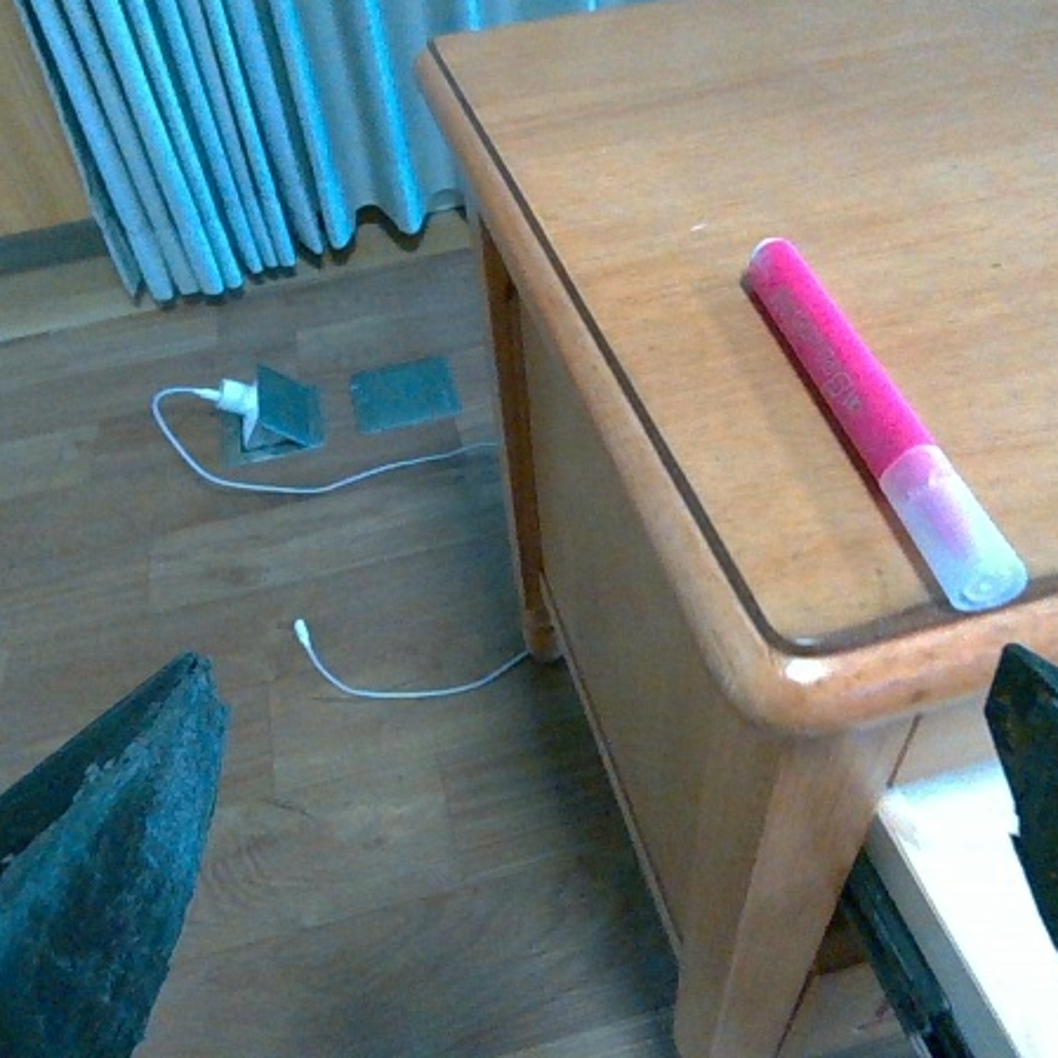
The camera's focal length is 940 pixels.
Query: Would a 4 cm slot accommodate the marker widthwise?
Result: yes
Query: What's the camera depth reading for the marker (centimetres)? A rough figure will do. Digits only.
Result: 19
